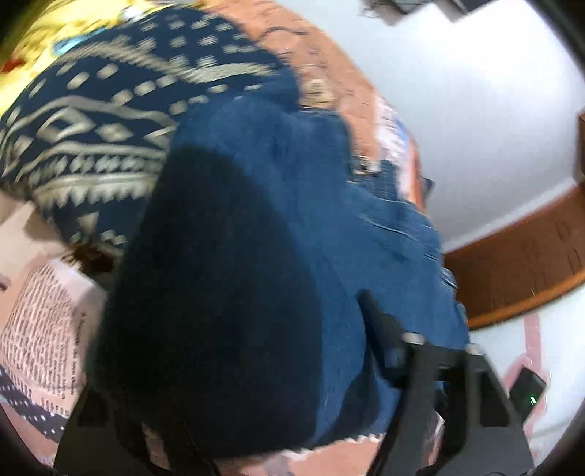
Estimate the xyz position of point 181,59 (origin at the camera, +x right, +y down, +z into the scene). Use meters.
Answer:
(-0.070, -0.112, 0.096)

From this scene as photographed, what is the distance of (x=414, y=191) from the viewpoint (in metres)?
0.456

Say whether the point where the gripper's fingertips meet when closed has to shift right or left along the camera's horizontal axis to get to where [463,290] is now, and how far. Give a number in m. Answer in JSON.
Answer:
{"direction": "right", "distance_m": 1.517}

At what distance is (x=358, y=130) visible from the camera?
0.350 meters

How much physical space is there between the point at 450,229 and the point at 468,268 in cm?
41.6

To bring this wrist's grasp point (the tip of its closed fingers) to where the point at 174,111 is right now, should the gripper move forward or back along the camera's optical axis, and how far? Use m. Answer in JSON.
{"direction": "back", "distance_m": 0.038}

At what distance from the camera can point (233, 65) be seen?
0.382 feet

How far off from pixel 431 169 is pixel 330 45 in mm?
1290

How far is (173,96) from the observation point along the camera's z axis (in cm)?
9.2

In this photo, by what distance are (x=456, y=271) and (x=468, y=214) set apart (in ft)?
1.812

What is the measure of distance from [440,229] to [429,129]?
101.7 centimetres

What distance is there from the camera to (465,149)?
1.071 meters

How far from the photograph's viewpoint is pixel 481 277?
1.423 meters

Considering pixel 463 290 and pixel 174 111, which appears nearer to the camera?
pixel 174 111

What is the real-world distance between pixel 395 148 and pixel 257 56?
32.7cm

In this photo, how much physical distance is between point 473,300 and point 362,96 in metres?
1.896

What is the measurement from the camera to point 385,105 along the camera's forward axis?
47.3 centimetres

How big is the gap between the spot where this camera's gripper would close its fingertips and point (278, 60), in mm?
184

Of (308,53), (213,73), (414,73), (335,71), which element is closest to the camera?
(213,73)

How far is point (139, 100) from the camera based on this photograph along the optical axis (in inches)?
3.00

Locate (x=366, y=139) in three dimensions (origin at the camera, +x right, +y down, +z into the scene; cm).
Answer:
(12.6, -16.4, 34.2)

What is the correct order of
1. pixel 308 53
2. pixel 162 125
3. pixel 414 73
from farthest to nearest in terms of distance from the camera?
pixel 414 73 → pixel 308 53 → pixel 162 125

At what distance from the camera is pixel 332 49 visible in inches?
14.59

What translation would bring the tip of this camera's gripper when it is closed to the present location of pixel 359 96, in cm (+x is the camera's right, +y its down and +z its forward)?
(15.2, -35.1, 28.9)

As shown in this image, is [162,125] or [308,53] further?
[308,53]

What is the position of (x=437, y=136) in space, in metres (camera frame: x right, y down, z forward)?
(0.901, -0.626, 1.088)

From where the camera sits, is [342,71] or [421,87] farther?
[421,87]
